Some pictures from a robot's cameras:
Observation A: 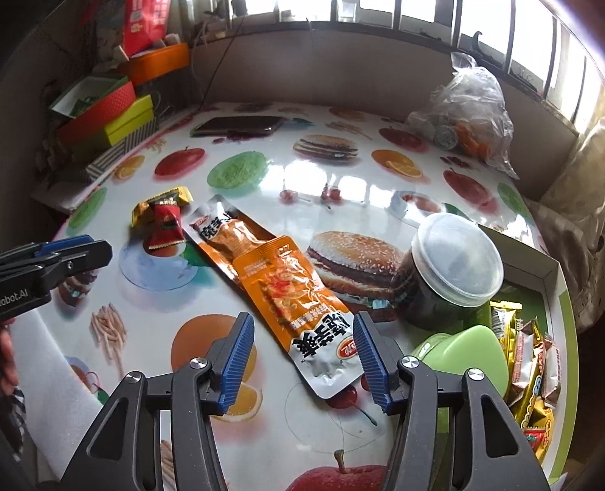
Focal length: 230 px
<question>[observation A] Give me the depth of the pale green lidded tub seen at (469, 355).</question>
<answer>About 78 mm.</answer>
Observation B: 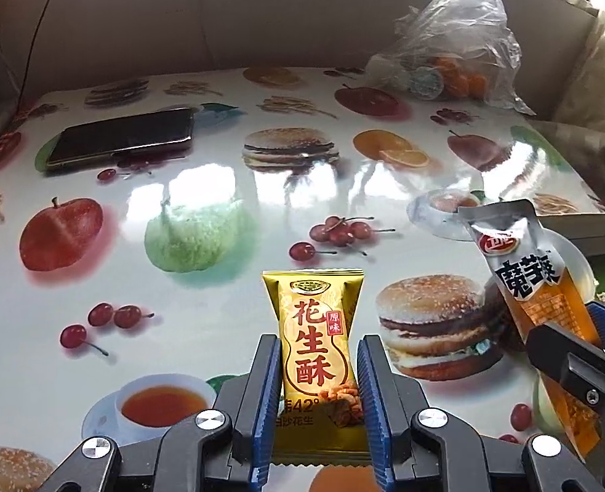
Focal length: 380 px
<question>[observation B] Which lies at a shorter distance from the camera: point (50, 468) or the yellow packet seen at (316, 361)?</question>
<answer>The yellow packet seen at (316, 361).</answer>
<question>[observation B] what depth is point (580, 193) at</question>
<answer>About 363 mm.</answer>
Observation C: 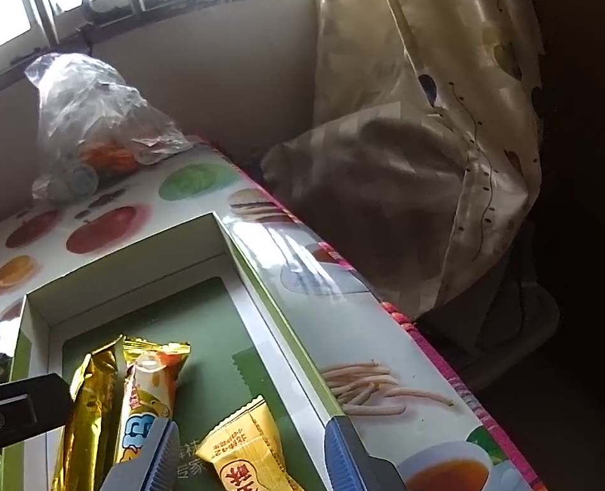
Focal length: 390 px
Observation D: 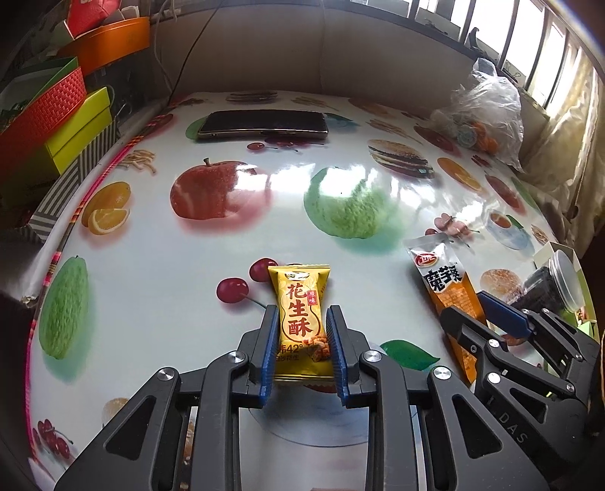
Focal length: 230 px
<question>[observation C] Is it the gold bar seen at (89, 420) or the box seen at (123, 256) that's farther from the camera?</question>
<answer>The box.</answer>
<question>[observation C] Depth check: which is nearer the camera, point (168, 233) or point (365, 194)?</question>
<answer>Point (168, 233).</answer>
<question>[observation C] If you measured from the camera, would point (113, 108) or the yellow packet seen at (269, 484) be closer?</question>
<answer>The yellow packet seen at (269, 484).</answer>
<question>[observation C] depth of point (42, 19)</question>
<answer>About 435 mm.</answer>
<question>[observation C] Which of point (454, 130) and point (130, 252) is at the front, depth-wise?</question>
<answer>Point (130, 252).</answer>
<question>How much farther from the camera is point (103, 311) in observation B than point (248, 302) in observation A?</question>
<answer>61 mm.</answer>
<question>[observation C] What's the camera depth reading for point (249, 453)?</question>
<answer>About 130 mm.</answer>
